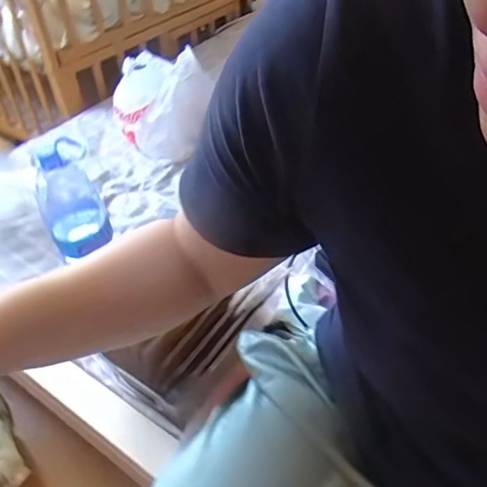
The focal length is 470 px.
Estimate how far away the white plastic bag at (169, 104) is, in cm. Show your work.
Edges: (186, 46), (185, 159)
Real span ≈ 25.0 cm
Apparent span = √((186 - 185)² + (159 - 46)²) = 113 px
Depth = focal length × real span / apparent span = 470 × 25.0 / 113 = 104.0 cm
